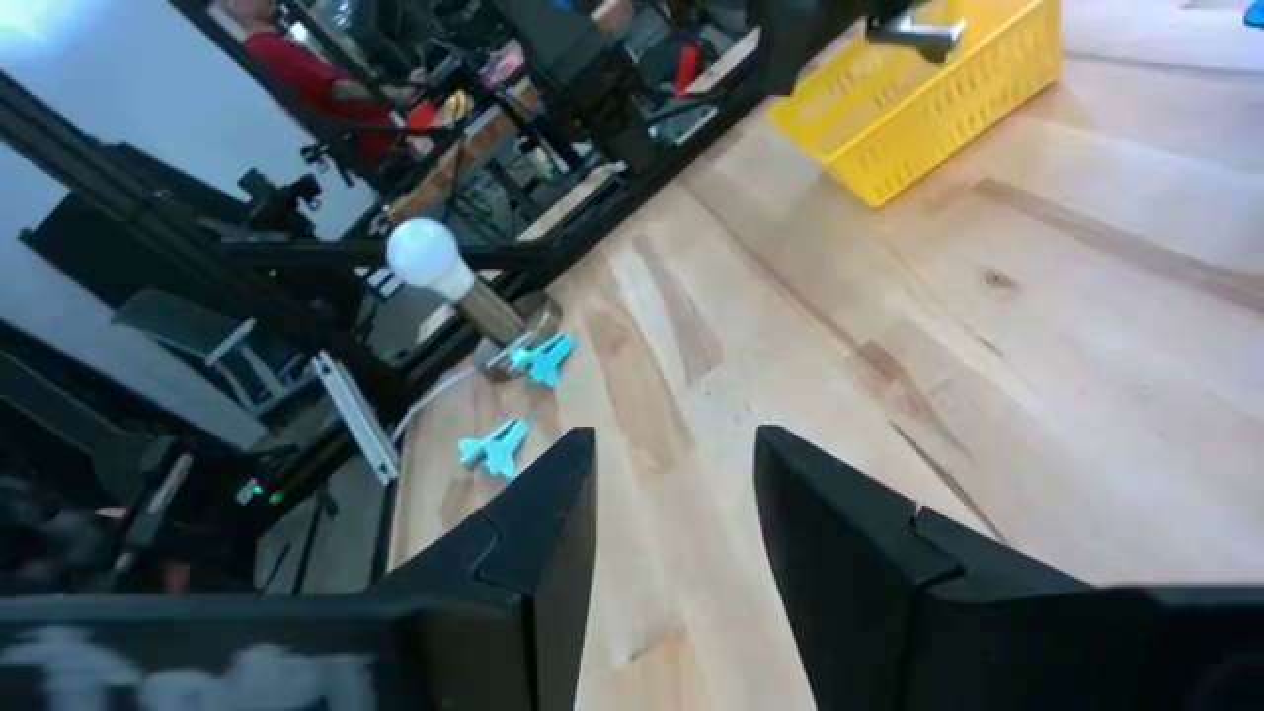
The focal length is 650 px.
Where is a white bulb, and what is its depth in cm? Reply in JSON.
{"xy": [423, 255], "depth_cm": 53.3}
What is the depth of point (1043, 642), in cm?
4.5
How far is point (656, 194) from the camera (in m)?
0.63
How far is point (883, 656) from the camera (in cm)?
6.6
